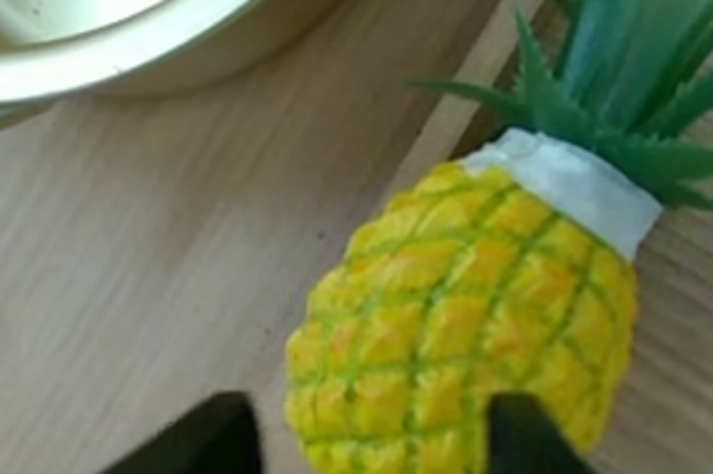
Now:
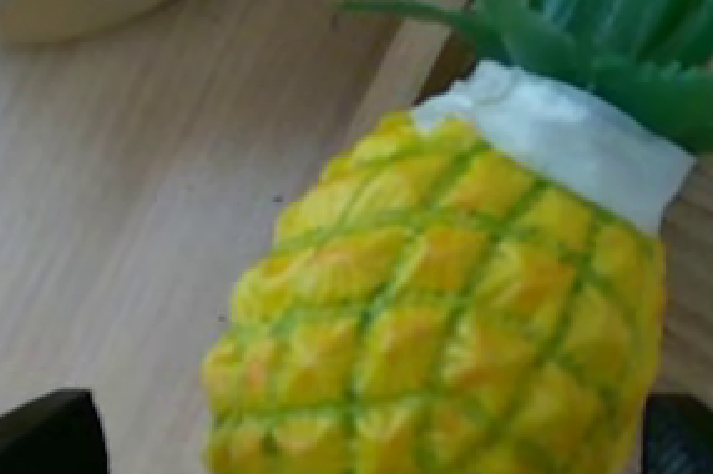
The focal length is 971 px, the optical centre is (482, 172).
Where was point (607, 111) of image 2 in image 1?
[604, 167]
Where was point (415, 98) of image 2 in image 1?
[449, 155]
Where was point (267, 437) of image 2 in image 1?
[348, 389]
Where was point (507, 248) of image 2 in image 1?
[531, 258]
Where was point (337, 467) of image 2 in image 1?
[402, 410]
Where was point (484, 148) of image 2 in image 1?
[516, 188]
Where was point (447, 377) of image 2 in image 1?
[486, 347]
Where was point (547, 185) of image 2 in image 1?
[560, 216]
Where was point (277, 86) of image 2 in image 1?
[326, 144]
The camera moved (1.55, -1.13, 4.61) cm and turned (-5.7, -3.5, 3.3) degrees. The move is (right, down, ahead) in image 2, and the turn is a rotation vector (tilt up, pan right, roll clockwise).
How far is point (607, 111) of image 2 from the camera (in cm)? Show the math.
Match in image 1: (604, 167)
Lens distortion: small
With the camera's turn undone = (604, 167) rotated by (5.7, 3.5, -3.3) degrees = (662, 61)
Disparity in x = 662 − 607 = 55 px
Pixels from centre = 662 − 482 = 180 px
Depth = (focal length × move right − pixels from centre × move ahead) ÷ disparity = (971 × 1.55 − 180 × 4.61) ÷ 55 = (1505.05 − 829.8) ÷ 55 = 675.25 ÷ 55 = 12.3 cm
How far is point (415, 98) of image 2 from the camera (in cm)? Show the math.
Match in image 1: (449, 155)
Lens distortion: small
With the camera's turn undone = (449, 155) rotated by (5.7, 3.5, -3.3) degrees = (505, 58)
Disparity in x = 505 − 415 = 90 px
Pixels from centre = 505 − 482 = 23 px
Depth = (focal length × move right − pixels from centre × move ahead) ÷ disparity = (971 × 1.55 − 23 × 4.61) ÷ 90 = (1505.05 − 106.03) ÷ 90 = 1399.02 ÷ 90 = 15.5 cm
